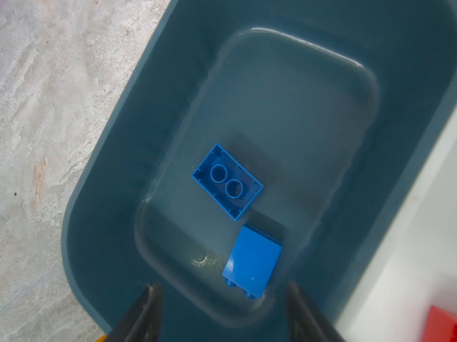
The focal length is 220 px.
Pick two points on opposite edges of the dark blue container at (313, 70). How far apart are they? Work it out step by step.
Actual size: about 16.4 cm
Opposite edges: (130, 80), (390, 221)
Size in pixels = sqrt((390 - 130)^2 + (221 - 80)^2) = 296 px
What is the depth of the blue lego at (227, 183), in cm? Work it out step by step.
Actual size: about 4.7 cm
Opposite edges: (203, 160), (250, 204)
Size in pixels = sqrt((250 - 203)^2 + (204 - 160)^2) = 64 px
Depth = focal length * actual size / size in pixels = 220 * 4.7 / 64 = 16.2 cm
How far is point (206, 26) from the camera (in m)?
0.171
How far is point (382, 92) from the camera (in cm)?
15.6
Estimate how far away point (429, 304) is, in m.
0.143
